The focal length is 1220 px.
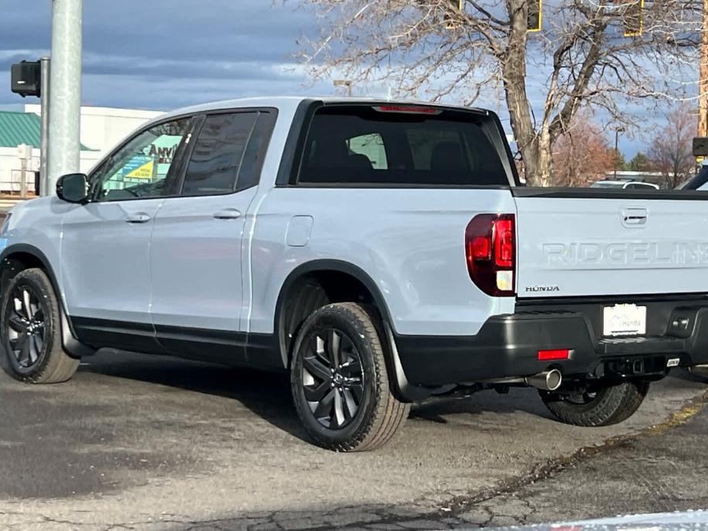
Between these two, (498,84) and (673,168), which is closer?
(498,84)

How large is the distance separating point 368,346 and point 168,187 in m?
2.12

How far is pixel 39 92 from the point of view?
13317 mm

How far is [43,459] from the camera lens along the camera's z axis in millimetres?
6195

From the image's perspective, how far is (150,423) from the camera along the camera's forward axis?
7.22 m

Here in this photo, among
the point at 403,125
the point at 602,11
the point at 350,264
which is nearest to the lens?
the point at 350,264

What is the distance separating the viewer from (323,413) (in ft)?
21.3

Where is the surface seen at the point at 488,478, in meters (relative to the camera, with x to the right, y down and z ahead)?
(0.65, 1.04, 5.90)

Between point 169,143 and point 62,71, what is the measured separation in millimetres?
5579

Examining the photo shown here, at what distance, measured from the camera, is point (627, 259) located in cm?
613

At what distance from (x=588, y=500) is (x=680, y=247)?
5.17 feet

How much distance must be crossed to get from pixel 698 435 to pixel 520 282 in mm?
2065

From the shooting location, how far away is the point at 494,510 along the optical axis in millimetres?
5281

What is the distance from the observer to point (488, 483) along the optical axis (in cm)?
578

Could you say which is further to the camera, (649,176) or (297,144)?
(649,176)

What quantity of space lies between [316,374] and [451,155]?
1860 mm

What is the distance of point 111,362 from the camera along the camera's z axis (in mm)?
9959

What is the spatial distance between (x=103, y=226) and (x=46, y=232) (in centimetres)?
69

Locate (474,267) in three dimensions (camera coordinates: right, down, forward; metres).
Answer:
(0.58, 0.01, 5.80)

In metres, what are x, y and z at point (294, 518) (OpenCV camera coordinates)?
(-0.25, 1.07, 5.15)

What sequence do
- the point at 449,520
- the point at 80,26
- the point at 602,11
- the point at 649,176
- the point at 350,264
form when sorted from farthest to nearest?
the point at 649,176 → the point at 602,11 → the point at 80,26 → the point at 350,264 → the point at 449,520

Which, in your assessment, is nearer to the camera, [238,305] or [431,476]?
[431,476]

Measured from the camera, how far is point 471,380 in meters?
5.93
